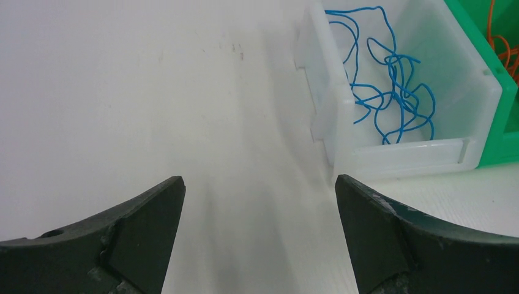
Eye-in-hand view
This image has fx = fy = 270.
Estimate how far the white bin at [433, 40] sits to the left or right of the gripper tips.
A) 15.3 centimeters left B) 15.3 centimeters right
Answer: B
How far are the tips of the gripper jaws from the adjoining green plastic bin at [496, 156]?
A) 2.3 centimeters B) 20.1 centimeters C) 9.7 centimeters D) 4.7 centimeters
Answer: B
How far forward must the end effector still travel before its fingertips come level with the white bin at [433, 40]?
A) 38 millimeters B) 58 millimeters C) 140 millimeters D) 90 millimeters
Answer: C
